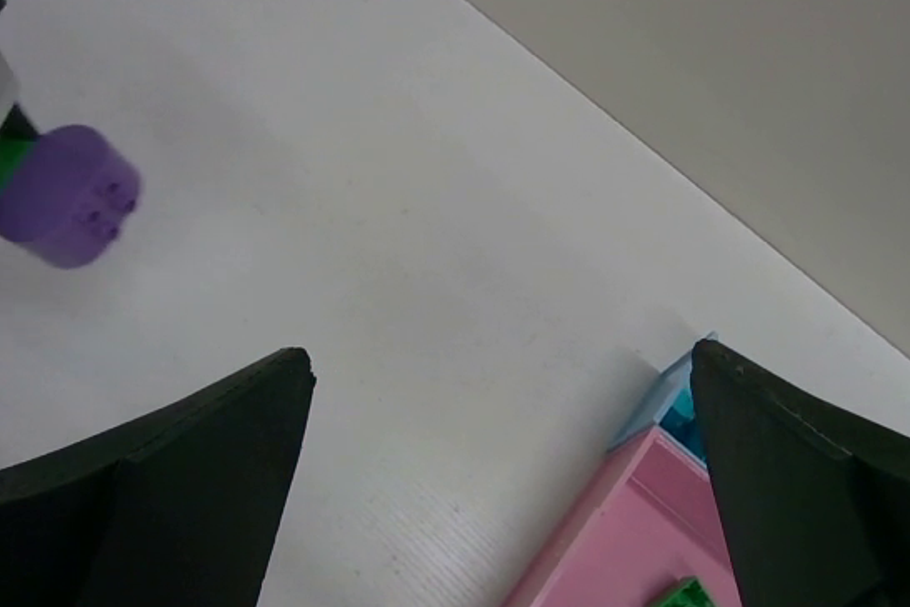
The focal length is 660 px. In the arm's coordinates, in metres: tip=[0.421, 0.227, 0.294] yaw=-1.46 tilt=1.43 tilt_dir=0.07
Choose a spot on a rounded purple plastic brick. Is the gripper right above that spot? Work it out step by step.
Rounded purple plastic brick: pixel (65, 202)
Spot straight below the gripper: (387, 547)
Gap right in the picture ≈ -0.168 m
Gap up in the picture ≈ 0.120 m
Picture right, in the arm's axes = (cos(yaw), sin(yaw)) = (cos(-1.46), sin(-1.46)) = (0.111, -0.994)
Picture up, in the arm's axes = (-sin(yaw), cos(yaw)) = (0.994, 0.111)
Move = gap right × picture right + gap up × picture up = -0.168 × (0.111, -0.994) + 0.120 × (0.994, 0.111) = (0.101, 0.180) m
Goal = tip + move = (0.421, 0.227) + (0.101, 0.180) = (0.522, 0.407) m
Length of the move = √(0.101² + 0.180²) = 0.206 m
Lined up (within 0.02 m)? 0.206 ≥ 0.02, so no
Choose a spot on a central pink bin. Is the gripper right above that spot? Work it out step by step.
Central pink bin: pixel (640, 531)
Spot straight below the gripper: (387, 547)
Gap right in the picture ≈ 0.153 m
Gap up in the picture ≈ 0.013 m
Picture right, in the arm's axes = (cos(yaw), sin(yaw)) = (cos(-1.46), sin(-1.46)) = (0.111, -0.994)
Picture up, in the arm's axes = (-sin(yaw), cos(yaw)) = (0.994, 0.111)
Move = gap right × picture right + gap up × picture up = 0.153 × (0.111, -0.994) + 0.013 × (0.994, 0.111) = (0.030, -0.151) m
Goal = tip + move = (0.421, 0.227) + (0.030, -0.151) = (0.451, 0.076) m
Length of the move = √(0.030² + (-0.151)²) = 0.154 m
Lined up (within 0.02 m)? 0.154 ≥ 0.02, so no
